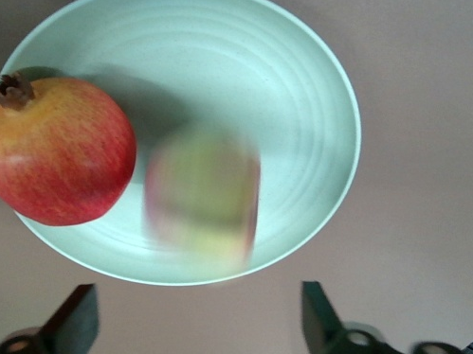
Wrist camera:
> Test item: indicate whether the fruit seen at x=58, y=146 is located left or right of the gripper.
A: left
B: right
A
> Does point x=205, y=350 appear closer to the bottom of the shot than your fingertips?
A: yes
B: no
A
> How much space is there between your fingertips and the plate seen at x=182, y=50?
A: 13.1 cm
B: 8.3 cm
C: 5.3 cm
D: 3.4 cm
A
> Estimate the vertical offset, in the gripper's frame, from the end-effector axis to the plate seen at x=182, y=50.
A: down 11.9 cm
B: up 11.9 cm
B
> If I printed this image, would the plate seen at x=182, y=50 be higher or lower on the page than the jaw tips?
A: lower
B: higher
B
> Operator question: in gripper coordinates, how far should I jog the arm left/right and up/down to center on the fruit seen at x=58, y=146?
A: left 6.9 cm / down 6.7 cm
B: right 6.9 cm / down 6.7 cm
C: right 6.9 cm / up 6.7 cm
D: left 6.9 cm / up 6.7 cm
D
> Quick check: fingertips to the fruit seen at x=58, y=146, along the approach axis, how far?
2.1 cm.
